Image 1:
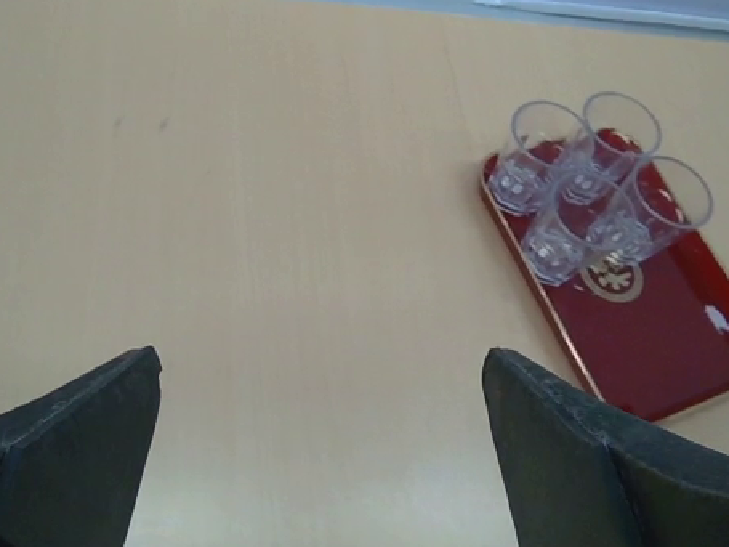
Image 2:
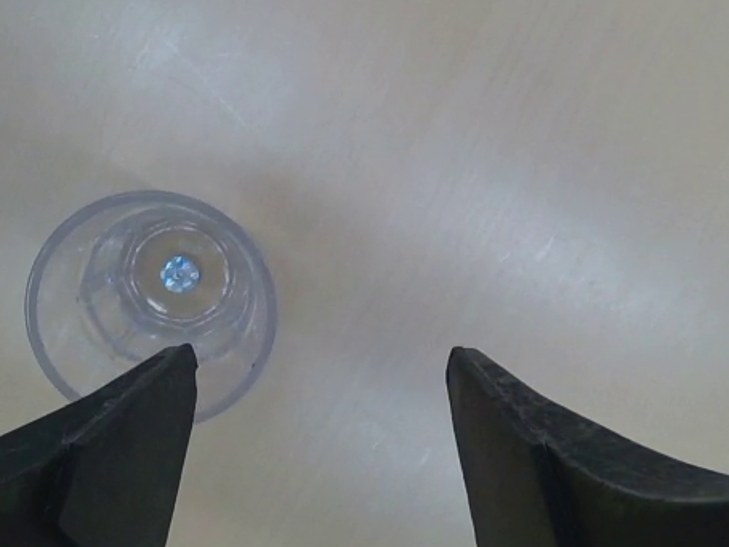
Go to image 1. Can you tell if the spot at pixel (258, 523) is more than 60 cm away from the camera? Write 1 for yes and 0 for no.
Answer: 0
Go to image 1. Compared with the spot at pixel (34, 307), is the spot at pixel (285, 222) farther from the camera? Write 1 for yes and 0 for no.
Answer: 1
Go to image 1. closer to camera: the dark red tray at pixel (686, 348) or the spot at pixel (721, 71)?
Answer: Depth-wise, of the dark red tray at pixel (686, 348) and the spot at pixel (721, 71), the nearer is the dark red tray at pixel (686, 348).
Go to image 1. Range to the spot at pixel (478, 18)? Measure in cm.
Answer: The spot at pixel (478, 18) is at a depth of 62.0 cm.
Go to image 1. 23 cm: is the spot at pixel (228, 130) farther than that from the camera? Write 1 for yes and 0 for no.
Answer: 1
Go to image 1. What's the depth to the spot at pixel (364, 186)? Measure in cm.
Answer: The camera depth at the spot at pixel (364, 186) is 49.2 cm.
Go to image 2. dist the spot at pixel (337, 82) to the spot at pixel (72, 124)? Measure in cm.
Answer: The distance of the spot at pixel (337, 82) from the spot at pixel (72, 124) is about 9.3 cm.
